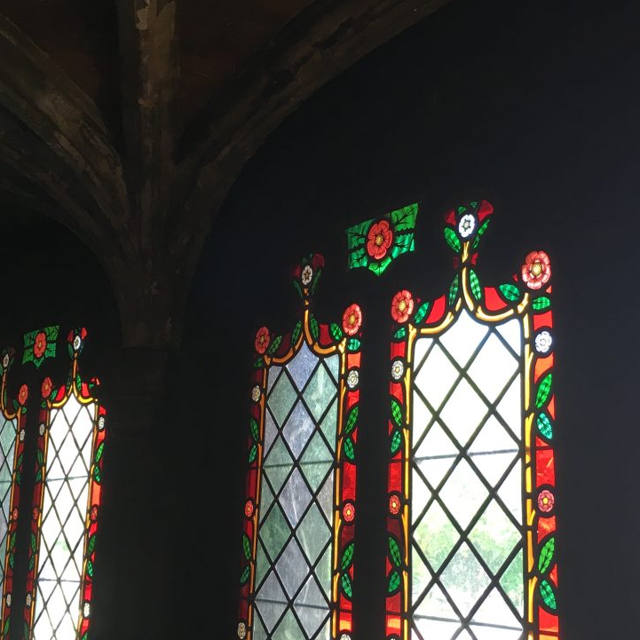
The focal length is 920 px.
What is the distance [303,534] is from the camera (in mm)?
3564

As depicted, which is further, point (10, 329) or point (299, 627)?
point (10, 329)

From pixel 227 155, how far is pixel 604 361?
2.14m

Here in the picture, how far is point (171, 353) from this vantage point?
4.46 metres

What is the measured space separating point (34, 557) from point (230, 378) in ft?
6.22

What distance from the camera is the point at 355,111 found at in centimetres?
374

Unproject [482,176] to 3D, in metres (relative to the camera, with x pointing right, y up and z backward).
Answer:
(0.55, 0.49, -3.11)

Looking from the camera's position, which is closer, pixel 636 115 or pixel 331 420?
pixel 636 115

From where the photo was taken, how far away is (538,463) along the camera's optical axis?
272 cm

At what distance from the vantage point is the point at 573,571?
254cm

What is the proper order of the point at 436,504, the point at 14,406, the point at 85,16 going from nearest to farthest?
1. the point at 436,504
2. the point at 85,16
3. the point at 14,406

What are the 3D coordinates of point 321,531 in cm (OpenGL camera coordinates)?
(1, -80, -348)

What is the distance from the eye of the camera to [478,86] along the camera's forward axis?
3203 mm

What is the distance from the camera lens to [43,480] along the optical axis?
5.22m

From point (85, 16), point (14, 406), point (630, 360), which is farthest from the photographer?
point (14, 406)

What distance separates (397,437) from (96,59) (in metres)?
2.04

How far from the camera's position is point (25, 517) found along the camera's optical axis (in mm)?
5279

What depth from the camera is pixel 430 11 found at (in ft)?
11.1

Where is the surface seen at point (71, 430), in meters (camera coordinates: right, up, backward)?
(-1.35, -0.61, -5.10)

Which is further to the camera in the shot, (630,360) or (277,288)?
(277,288)

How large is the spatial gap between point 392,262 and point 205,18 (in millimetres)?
1224

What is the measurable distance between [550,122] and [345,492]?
1491mm

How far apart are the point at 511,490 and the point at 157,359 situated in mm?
2106
